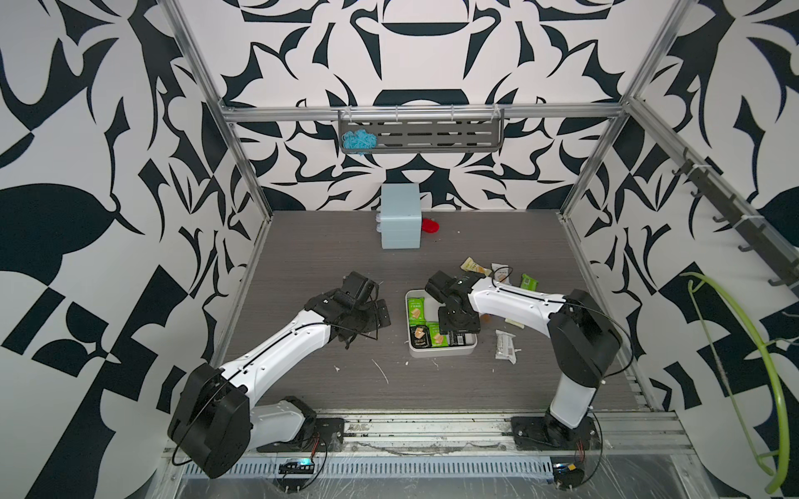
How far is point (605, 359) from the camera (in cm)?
48.3
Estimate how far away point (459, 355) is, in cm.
86.5
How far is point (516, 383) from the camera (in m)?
0.838
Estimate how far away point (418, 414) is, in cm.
79.8
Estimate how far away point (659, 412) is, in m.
0.829
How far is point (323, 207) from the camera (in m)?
1.249
